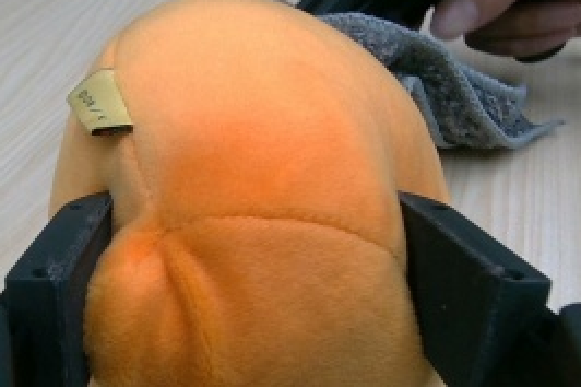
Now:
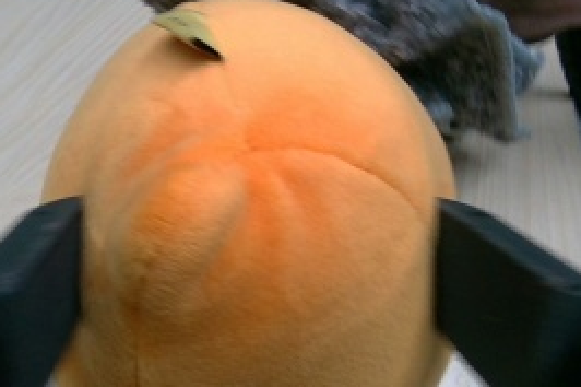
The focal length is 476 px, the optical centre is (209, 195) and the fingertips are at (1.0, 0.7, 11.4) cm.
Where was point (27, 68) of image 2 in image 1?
[77, 68]
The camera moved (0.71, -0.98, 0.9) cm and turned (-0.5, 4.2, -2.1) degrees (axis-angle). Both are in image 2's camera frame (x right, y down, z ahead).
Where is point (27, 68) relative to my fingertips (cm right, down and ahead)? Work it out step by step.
Match in image 1: (77, 68)
Lens distortion: small
Without the rotation = (77, 68) rotated by (0.5, -4.2, 2.1) degrees = (43, 55)
Parallax in x = 43 − 27 = 16 px
Pixels from centre = 43 − 209 = -166 px
Depth = (focal length × move right − pixels from centre × move ahead) / parallax = (476 × 0.71 − (-166) × 0.9) / 16 = (337.96 − (-149.4)) / 16 = 487.36 / 16 = 30.5 cm
Right of the camera = (x − centre x) × depth / focal length = (27 − 209) × 30.5 / 476 = -11.7 cm
Down from the camera = (y − centre y) × depth / focal length = (68 − 195) × 30.5 / 476 = -8.1 cm
Offset = (right, down, depth) − fingertips = (-11.7, -8.1, 30.5) − (1.0, 0.7, 11.4) = (-12.7, -8.8, 19.1) cm
Is that point where the fingertips would close? no
